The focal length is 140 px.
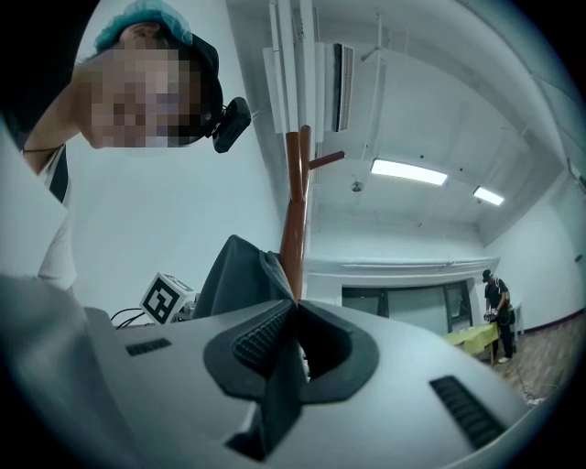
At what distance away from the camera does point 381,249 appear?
208.5 cm

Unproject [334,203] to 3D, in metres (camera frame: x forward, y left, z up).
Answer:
(2.487, -0.739, 0.516)

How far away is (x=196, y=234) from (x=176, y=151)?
0.404m

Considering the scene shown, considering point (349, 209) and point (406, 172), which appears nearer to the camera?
point (406, 172)

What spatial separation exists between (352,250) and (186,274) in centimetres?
215.0

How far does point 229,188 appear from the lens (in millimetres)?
875

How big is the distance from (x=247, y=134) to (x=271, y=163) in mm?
637

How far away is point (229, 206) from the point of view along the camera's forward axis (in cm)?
89.9

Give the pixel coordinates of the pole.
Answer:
(294,220)

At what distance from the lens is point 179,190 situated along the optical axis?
1.625 feet

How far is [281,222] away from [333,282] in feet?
4.280

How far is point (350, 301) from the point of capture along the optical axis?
6.630ft

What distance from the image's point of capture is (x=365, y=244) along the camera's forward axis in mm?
2164

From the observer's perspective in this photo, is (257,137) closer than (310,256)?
Yes

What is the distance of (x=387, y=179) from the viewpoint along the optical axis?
1.871 meters

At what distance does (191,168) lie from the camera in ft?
1.772

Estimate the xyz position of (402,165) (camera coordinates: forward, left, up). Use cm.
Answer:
(124.7, -121.7, 75.0)

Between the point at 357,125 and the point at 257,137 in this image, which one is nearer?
the point at 257,137
